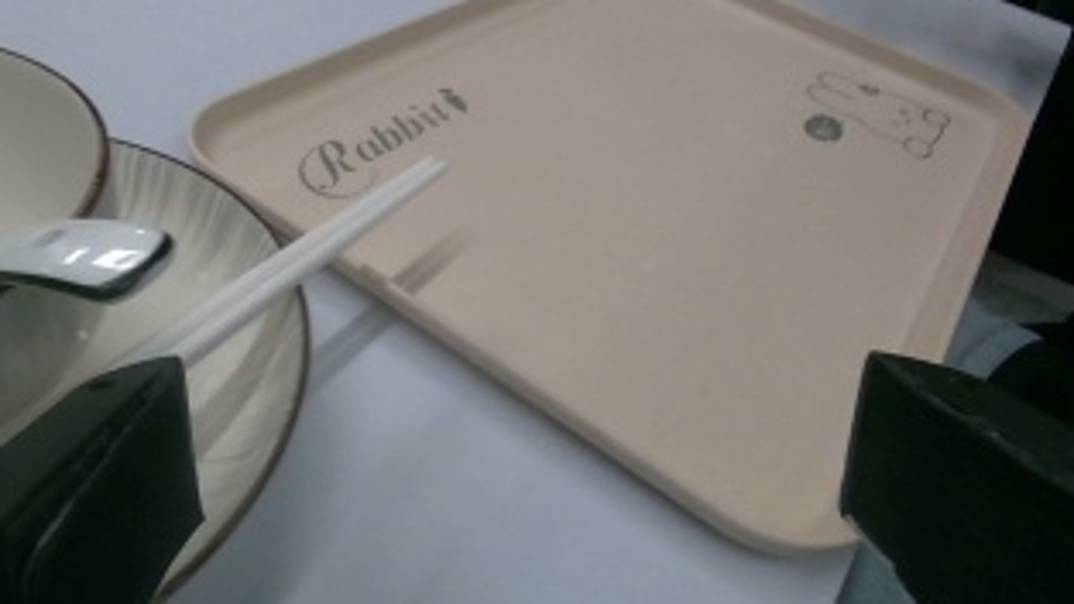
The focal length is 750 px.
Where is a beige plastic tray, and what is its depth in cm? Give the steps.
Location: (701, 224)
Opposite edges: (332, 58), (941, 352)
Span in the image = √((941 - 332)² + (352 - 58)²) = 676 px
Actual span ≈ 26.8 cm
Distance = focal length × actual span / span in the image = 750 × 26.8 / 676 = 29.7 cm
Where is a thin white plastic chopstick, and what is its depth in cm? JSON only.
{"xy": [365, 211], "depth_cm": 21.6}
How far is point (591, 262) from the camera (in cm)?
27.4
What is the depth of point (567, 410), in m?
0.21
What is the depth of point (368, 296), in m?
0.25
